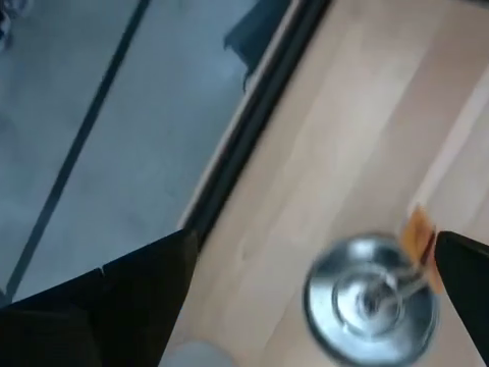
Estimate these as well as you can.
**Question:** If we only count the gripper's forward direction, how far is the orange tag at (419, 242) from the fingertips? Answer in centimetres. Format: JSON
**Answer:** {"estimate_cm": 6.0}

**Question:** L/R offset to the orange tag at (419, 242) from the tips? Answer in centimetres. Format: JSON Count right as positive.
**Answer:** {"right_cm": 6.2}

